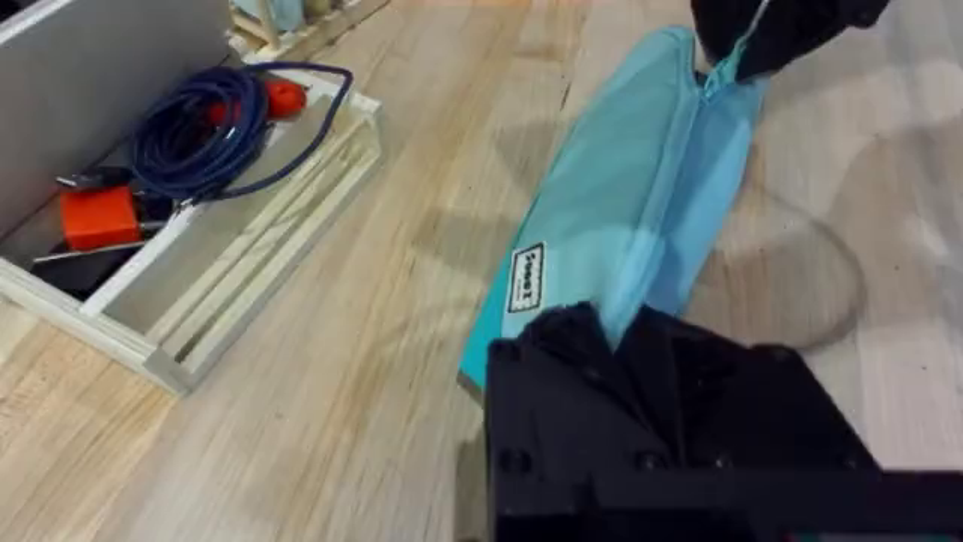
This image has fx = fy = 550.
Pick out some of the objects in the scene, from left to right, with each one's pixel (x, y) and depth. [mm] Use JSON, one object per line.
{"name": "red plastic object", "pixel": [91, 220], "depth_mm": 260}
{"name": "orange and black tool", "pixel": [100, 208], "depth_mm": 265}
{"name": "white wooden box", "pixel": [169, 313], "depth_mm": 268}
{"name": "dark blue cable", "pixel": [175, 157], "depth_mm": 295}
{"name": "red plastic object", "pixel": [286, 98], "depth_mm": 294}

